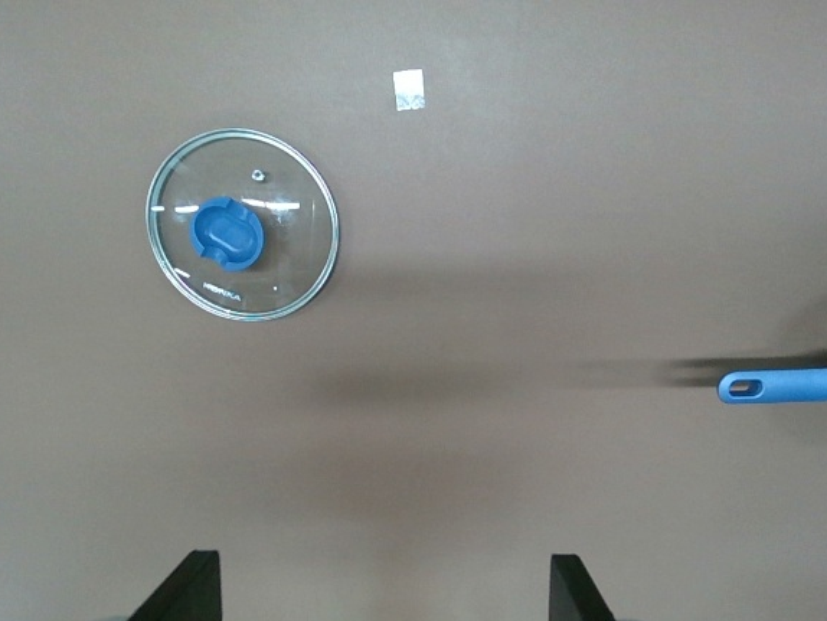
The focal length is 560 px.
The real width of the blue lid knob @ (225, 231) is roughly 0.060 m.
